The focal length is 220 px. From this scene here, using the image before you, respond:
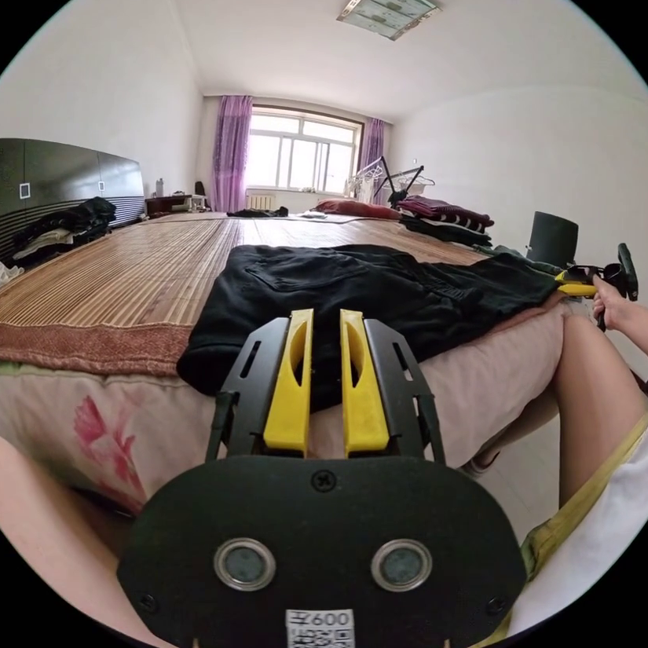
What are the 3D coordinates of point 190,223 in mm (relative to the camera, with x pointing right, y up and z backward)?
(-818, 606, -1126)

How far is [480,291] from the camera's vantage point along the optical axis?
13.28 inches

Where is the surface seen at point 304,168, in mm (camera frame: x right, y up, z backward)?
(-486, 3822, -4653)

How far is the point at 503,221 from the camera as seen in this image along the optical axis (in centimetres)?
250.8

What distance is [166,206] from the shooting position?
2267 mm

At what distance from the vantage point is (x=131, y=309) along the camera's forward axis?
0.814 ft

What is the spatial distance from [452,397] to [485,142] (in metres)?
4.543

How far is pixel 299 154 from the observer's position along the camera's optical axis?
4.436 m

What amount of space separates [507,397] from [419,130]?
18.952 feet

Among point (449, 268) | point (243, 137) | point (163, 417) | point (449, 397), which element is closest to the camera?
point (163, 417)

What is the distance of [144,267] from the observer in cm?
41.3

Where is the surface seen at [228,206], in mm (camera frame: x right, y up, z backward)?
(-2225, 2687, -4420)

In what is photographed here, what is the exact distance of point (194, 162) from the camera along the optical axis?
3651 mm

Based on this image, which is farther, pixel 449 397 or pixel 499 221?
pixel 499 221

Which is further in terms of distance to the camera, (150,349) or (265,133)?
(265,133)

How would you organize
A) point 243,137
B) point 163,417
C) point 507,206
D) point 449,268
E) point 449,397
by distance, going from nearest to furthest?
point 163,417 < point 449,397 < point 449,268 < point 507,206 < point 243,137

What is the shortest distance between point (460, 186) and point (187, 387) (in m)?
4.624

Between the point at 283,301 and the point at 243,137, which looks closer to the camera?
the point at 283,301

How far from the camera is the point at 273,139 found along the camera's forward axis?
4.087 metres

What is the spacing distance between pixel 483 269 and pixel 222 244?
85.9 centimetres

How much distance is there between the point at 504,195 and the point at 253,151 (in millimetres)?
5248

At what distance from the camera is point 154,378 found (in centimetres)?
16.4

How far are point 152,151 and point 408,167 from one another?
16.598 ft
